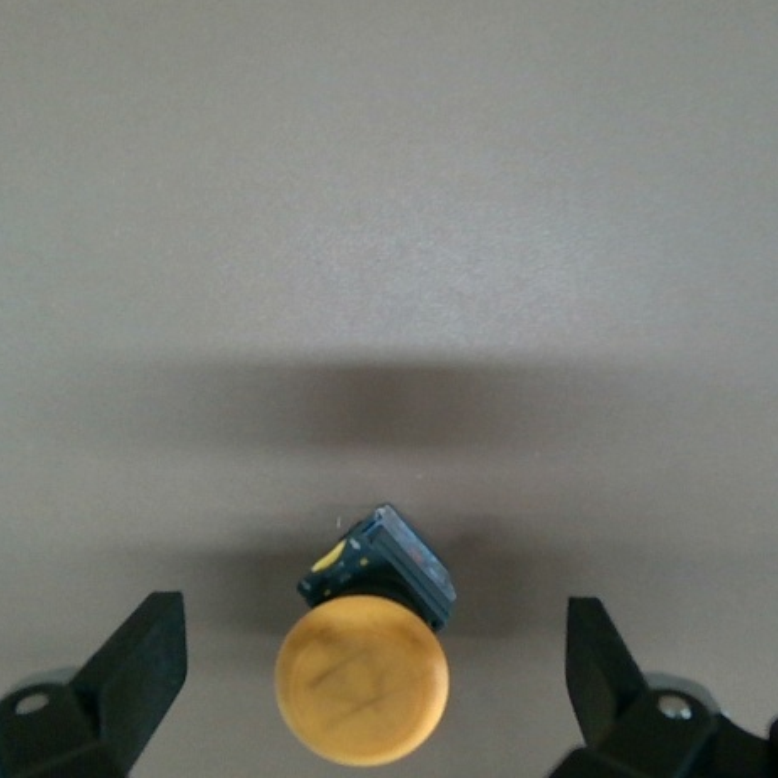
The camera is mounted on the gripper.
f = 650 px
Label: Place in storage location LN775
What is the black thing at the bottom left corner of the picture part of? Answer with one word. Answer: Gripper
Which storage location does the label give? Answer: Location LN775
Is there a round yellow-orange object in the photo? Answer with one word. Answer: Yes
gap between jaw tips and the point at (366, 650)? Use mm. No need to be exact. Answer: 24 mm
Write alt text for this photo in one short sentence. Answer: A round yellow-orange object and a small dark item sit on a plain grey surface between two black gripper fingers.
